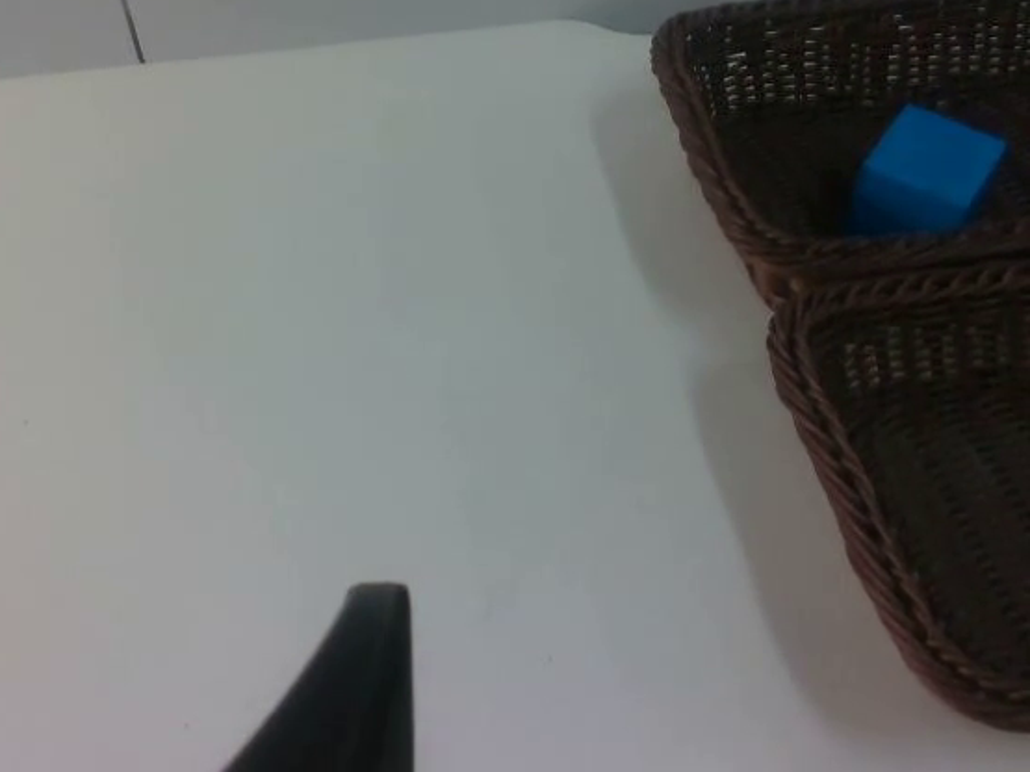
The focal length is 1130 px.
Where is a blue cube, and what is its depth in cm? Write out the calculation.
Position in the image: (925, 171)
Edge pixels: (861, 160), (976, 206)
Size in pixels = √((976 − 861)² + (206 − 160)²) = 124 px
True size ≈ 5.3 cm
Distance from the camera = focal length × true size / size in pixels = 1130 × 5.3 / 124 = 48.3 cm
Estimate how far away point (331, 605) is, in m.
0.458
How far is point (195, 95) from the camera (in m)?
0.685
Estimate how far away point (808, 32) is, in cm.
60.5
